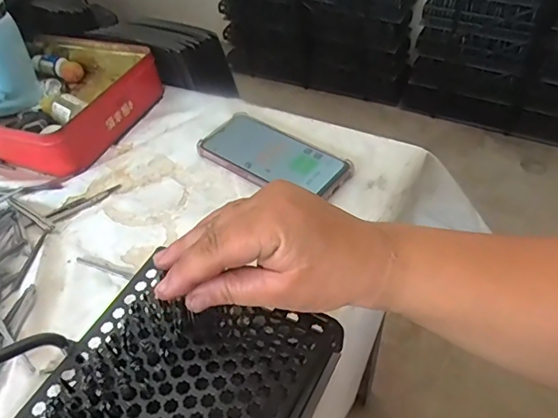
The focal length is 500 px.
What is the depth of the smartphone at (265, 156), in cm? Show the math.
Opposite edges: (212, 131), (338, 189)
True size across the view ~ 15.0 cm
Size in pixels = sqrt((338 - 212)**2 + (189 - 131)**2) = 139 px
Distance = focal length * true size / size in pixels = 500 * 15.0 / 139 = 54.0 cm
